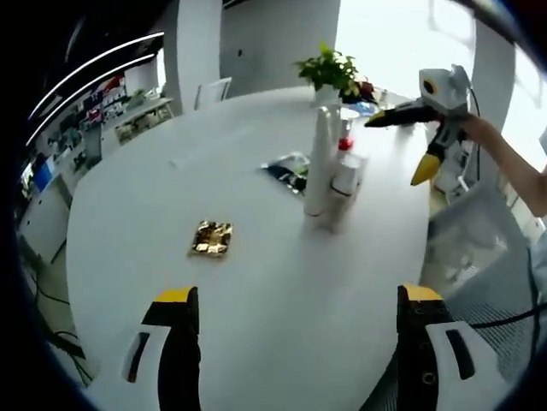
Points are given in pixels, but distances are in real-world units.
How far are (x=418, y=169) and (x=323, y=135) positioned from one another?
127 millimetres

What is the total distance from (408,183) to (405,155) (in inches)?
7.51

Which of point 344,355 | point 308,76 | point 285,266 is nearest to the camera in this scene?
point 344,355

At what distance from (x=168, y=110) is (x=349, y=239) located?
2602mm

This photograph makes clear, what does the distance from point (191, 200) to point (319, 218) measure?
0.240m

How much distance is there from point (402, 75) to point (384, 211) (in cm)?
219.8

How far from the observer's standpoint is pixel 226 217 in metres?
0.287

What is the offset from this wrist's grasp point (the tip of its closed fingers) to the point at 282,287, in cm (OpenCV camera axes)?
(-0.8, 4.5, 8.7)

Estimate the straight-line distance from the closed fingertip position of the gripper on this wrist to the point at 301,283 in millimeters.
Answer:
102

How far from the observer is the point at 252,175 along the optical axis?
37.0 cm

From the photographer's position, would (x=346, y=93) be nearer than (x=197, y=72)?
Yes

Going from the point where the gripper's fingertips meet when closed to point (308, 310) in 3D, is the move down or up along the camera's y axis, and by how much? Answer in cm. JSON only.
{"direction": "down", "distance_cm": 6.8}

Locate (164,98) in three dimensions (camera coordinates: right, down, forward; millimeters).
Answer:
(-1733, -1527, 1667)

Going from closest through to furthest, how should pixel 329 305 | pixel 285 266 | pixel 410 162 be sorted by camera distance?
pixel 329 305 → pixel 285 266 → pixel 410 162

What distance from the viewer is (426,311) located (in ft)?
0.211

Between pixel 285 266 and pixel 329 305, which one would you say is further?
pixel 285 266

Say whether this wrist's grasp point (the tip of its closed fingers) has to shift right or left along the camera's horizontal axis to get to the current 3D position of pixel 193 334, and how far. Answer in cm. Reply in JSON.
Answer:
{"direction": "left", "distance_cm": 4.3}

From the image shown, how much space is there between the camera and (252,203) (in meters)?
0.312

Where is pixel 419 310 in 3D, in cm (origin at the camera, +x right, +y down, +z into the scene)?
(6.8, 5.3, 6.7)

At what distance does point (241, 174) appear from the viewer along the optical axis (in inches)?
14.58

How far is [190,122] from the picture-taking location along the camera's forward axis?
648 millimetres

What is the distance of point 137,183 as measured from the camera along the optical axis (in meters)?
0.347

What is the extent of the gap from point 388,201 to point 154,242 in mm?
445

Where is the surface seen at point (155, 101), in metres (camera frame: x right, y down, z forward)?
(-1.972, -1.581, 1.702)

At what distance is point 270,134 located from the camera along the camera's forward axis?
1.708 ft

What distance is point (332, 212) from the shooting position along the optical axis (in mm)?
243
